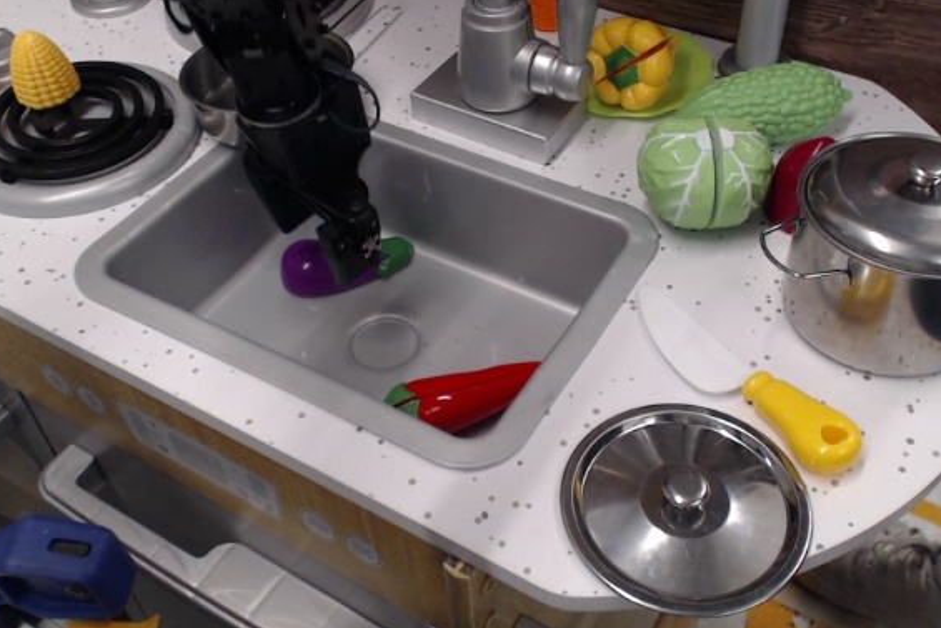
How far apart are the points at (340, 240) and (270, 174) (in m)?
0.07
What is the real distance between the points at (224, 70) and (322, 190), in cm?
7.2
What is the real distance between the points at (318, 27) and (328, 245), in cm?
10.5
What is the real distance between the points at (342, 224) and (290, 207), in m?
0.07
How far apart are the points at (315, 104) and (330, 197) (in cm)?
4.6
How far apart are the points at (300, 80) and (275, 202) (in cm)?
10.6
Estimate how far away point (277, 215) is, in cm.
55.0
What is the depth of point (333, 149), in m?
0.49
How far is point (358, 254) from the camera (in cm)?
52.3
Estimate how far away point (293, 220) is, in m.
0.56
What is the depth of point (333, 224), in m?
0.49
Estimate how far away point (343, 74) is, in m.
0.48
